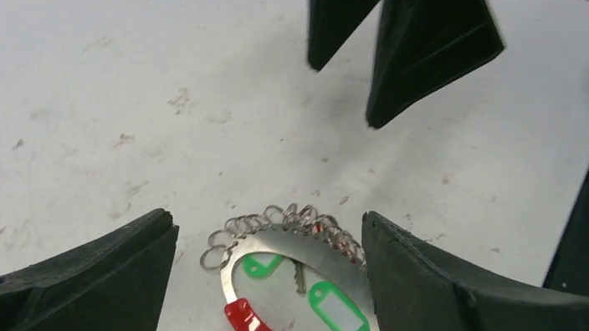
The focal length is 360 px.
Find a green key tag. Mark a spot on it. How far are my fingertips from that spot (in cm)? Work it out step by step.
Where the fingertips would meet: pixel (265, 217), depth ~ 14.9 cm
Green key tag: pixel (335, 308), depth ~ 25.4 cm
Forward = object depth - fingertip depth = 25.4 - 14.9 = 10.5 cm
Right of the fingertips ~ 4.6 cm
Down from the fingertips ~ 7.7 cm
Straight-line distance = sqrt(forward**2 + right**2 + down**2) = sqrt(10.5**2 + 4.6**2 + 7.7**2) = 13.8 cm
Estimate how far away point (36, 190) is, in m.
0.30
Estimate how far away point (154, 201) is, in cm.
30.1
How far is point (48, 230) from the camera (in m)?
0.28
